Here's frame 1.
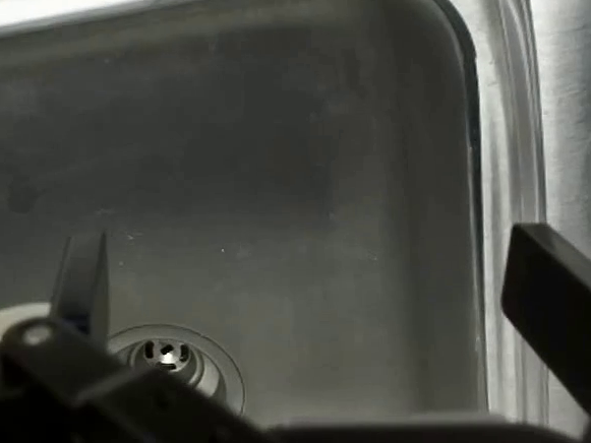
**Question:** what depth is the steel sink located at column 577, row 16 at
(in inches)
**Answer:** roughly 12 in

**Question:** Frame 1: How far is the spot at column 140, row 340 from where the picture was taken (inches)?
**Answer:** roughly 20 in

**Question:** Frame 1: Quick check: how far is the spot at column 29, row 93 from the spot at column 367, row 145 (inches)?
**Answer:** roughly 8 in

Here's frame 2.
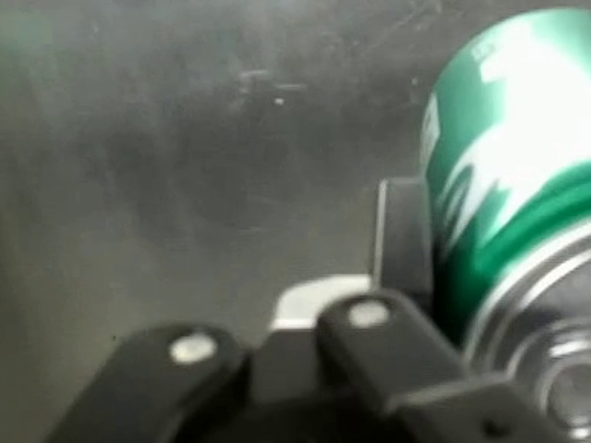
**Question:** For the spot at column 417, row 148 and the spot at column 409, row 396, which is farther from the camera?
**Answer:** the spot at column 417, row 148

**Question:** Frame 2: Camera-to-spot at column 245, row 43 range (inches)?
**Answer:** roughly 11 in

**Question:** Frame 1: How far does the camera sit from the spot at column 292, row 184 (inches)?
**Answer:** roughly 18 in

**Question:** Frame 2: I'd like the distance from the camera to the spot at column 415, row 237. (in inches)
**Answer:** roughly 6 in

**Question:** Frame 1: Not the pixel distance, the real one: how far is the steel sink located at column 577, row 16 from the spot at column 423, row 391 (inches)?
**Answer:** roughly 11 in

